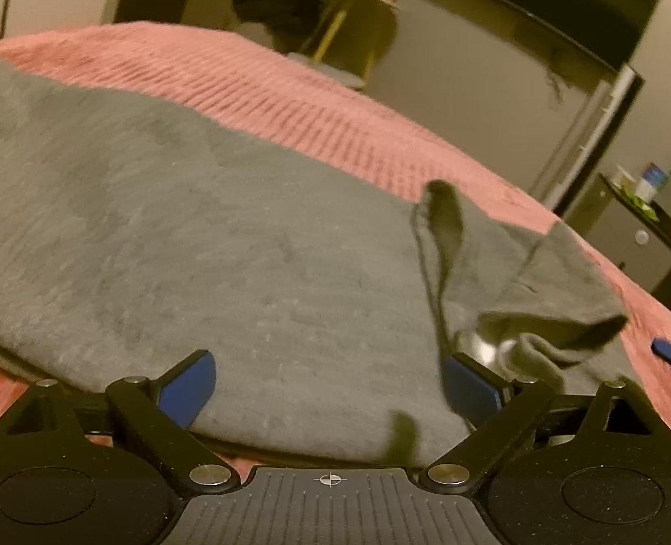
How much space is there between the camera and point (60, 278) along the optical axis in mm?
139

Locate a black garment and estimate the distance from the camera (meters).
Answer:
(274, 6), 1.582 meters

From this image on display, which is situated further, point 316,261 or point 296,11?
point 296,11

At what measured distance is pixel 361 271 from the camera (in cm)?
21.9

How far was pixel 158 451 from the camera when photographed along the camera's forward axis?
2.58 inches

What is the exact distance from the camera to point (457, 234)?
276 millimetres

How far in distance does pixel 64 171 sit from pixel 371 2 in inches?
72.13

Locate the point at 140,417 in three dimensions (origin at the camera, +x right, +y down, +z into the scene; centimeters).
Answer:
(-4.2, 3.2, 7.5)

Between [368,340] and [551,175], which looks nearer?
[368,340]

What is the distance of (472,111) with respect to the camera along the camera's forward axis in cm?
172.4

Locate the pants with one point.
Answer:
[544, 292]

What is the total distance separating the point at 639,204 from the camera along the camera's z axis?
48.53 inches

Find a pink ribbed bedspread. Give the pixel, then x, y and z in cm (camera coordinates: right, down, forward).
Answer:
(328, 103), at (-0.9, -22.8, 51.0)

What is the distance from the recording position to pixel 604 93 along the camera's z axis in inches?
53.38

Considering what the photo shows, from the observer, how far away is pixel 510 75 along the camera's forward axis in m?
1.572

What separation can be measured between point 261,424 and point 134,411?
0.223 ft

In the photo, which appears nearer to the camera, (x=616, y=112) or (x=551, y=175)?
(x=616, y=112)

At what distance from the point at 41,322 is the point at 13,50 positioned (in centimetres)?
48.5

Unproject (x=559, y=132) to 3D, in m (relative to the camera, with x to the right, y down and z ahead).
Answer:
(1.045, -0.636, 1.573)

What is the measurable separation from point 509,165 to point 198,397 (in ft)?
6.358
